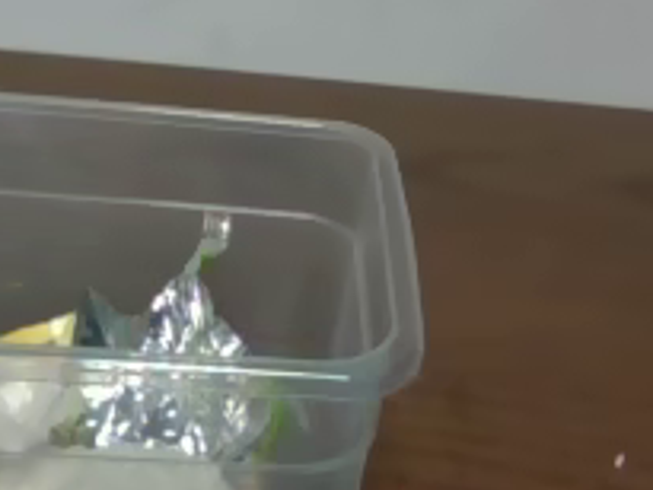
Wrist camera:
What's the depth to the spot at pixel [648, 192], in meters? I'd estimate 0.524 m.
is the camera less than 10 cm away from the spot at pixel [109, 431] no
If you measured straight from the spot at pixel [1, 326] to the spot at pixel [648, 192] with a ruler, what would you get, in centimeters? Approximately 32.4 cm.
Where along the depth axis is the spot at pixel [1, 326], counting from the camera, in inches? Close to 14.4 in.
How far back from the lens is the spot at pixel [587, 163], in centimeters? Roughly 54.2 cm from the viewpoint.
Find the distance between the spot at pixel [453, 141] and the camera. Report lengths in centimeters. Looks like 54.9 cm.
